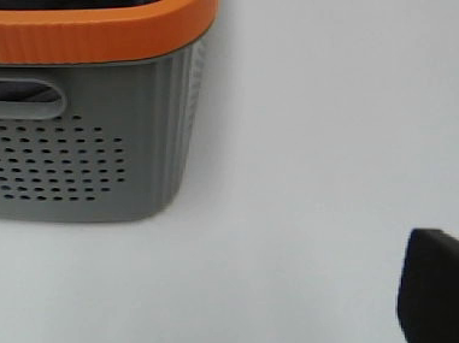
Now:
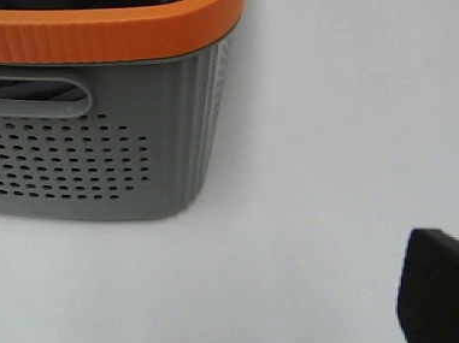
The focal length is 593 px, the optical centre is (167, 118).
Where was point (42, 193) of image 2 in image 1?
[17, 194]
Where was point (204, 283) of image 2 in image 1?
[179, 283]
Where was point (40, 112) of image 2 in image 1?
[14, 113]
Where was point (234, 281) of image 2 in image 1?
[209, 280]
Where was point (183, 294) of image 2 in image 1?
[159, 294]
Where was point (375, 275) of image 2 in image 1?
[347, 273]
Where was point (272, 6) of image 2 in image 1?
[247, 8]
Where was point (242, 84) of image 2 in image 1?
[218, 85]
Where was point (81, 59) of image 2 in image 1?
[55, 60]
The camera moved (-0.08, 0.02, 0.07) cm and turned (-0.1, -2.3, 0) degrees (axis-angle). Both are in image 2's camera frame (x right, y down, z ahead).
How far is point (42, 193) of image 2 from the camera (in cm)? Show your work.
In image 1: (17, 194)
Lens distortion: small
With the camera's turn undone = (17, 194) rotated by (0.1, 2.3, 0) degrees = (42, 192)
Parallax in y = 192 - 193 = -1 px, too small to triangulate
Depth by eye ≈ 37.6 cm
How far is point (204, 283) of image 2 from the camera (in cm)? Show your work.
In image 1: (179, 283)
Lens distortion: small
With the camera's turn undone = (179, 283) rotated by (0.1, 2.3, 0) degrees = (203, 282)
Parallax in x = 203 - 204 = -1 px, too small to triangulate
Depth by eye ≈ 37.9 cm
